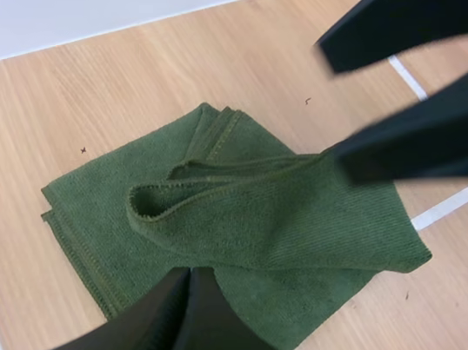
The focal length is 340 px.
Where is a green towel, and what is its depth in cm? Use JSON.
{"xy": [312, 246], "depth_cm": 24.0}
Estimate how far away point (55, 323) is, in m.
0.230
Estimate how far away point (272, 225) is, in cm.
24.2
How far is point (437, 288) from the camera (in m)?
0.282
